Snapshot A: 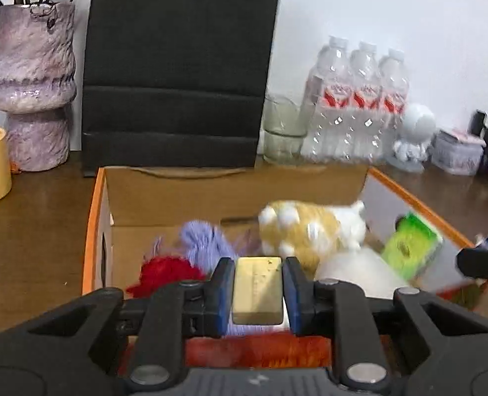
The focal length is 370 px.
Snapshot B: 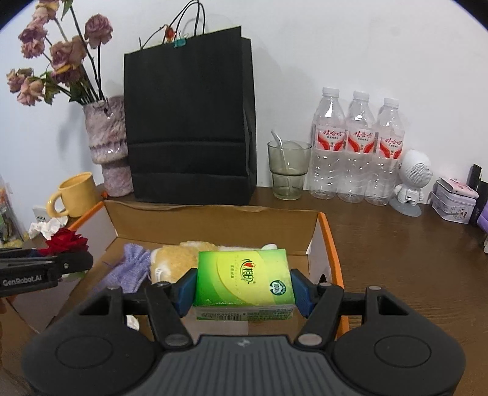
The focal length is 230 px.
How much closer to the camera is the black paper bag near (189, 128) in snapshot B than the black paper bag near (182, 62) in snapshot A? 0.10 m.
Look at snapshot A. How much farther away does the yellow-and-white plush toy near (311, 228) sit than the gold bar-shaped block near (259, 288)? Approximately 0.18 m.
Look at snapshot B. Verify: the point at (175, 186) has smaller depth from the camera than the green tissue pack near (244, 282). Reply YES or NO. NO.
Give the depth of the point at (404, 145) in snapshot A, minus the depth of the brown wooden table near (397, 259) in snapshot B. 0.41 m.
